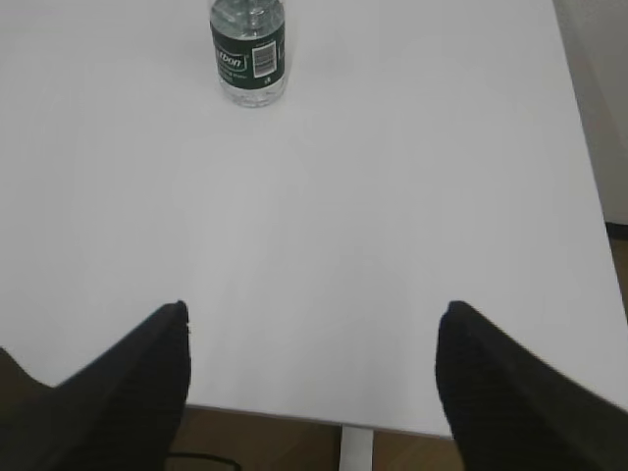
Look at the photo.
**From where this photo was taken, how far away is the spot at pixel 576,106?**
46.4 cm.

**I want to know how far the spot at pixel 266,262 is from the camera.**
36.9 cm.

**Now determine: the spot at pixel 269,21 or the spot at pixel 457,386, which is farther from the camera?**
The spot at pixel 269,21.

**Which of the spot at pixel 106,441 and the spot at pixel 339,24 is the camera farther from?**
The spot at pixel 339,24.

**What is the depth value of the spot at pixel 64,22?**
47.8 cm.

